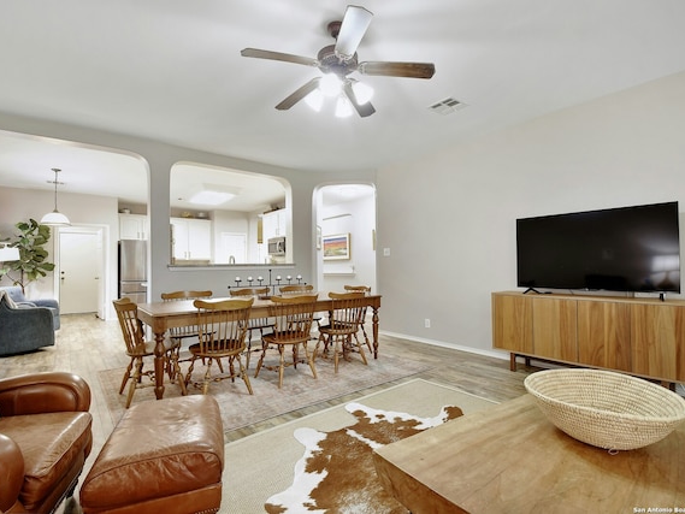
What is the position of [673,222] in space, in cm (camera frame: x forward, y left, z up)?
(263, -253, 27)

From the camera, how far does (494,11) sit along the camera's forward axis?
2.08 metres

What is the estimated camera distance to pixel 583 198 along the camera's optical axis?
3305 millimetres

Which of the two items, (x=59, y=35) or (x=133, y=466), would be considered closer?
(x=133, y=466)

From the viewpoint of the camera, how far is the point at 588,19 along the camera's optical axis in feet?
7.03

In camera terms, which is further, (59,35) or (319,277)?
(319,277)

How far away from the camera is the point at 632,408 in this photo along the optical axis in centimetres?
124

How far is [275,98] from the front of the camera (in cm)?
319

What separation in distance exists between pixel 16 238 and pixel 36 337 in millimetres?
3239

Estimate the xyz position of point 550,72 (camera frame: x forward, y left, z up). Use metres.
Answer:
(2.75, -1.65, 1.45)

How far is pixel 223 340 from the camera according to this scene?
10.5ft

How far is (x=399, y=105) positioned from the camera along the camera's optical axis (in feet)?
10.9

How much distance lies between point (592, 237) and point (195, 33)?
350 centimetres

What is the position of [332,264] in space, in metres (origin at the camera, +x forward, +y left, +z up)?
(8.46, 0.22, -0.17)

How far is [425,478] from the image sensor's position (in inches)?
37.8

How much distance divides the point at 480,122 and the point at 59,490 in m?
4.19

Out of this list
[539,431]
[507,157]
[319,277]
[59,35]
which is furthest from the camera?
[319,277]

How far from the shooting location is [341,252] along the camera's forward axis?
8121mm

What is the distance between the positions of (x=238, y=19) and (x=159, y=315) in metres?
2.08

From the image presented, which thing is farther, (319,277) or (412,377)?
(319,277)

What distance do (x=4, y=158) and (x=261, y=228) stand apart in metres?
4.47

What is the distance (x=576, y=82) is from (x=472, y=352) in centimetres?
292

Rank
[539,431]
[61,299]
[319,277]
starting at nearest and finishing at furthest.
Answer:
1. [539,431]
2. [319,277]
3. [61,299]
